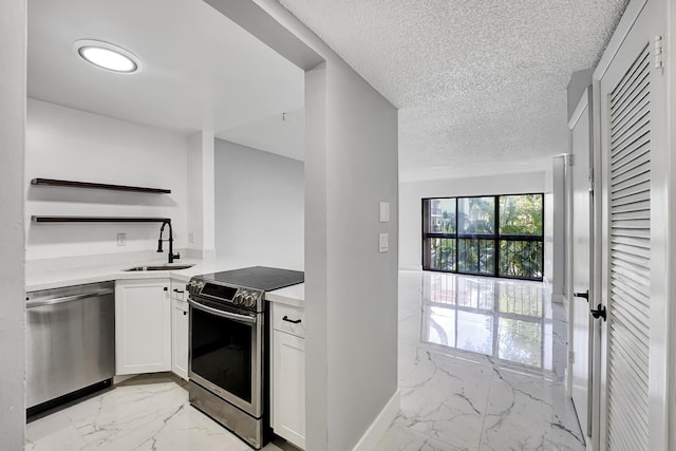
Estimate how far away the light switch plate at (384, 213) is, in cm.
198.8
